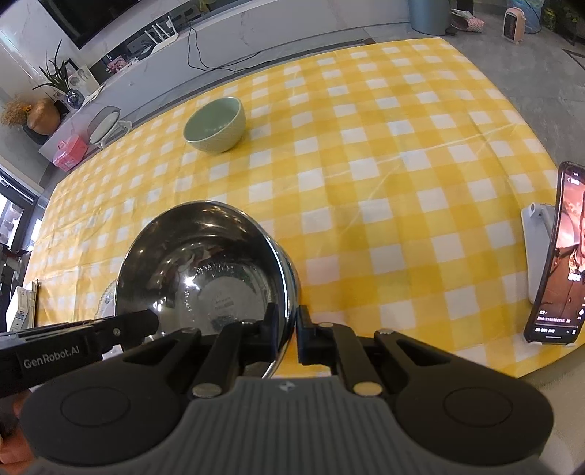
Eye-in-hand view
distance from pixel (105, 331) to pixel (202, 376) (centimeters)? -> 10.0
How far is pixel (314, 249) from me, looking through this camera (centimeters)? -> 27.7
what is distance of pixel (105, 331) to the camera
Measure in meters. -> 0.121
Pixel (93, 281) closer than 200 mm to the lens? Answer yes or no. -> no
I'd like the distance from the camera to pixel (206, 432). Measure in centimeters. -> 4.1
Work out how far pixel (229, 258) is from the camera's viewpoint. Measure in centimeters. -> 17.9
